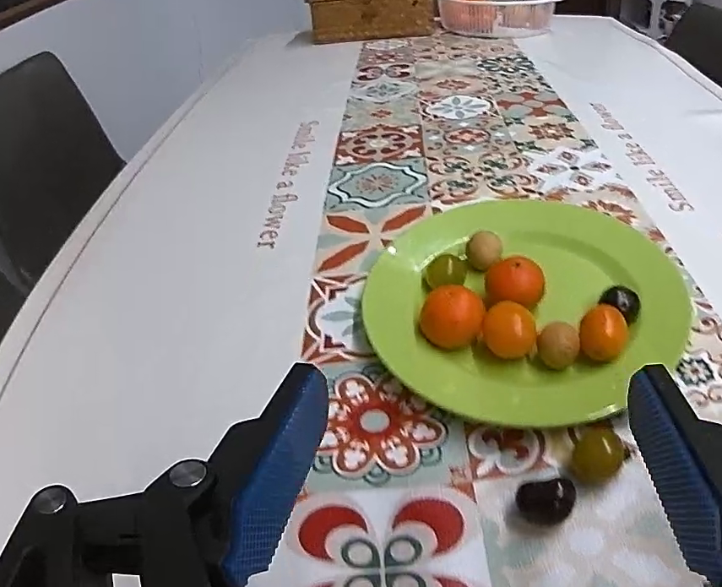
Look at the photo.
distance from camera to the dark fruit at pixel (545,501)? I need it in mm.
218 mm
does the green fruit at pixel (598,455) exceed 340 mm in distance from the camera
No
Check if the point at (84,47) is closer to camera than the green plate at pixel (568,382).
No
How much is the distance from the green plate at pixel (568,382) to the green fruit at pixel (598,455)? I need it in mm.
60 mm
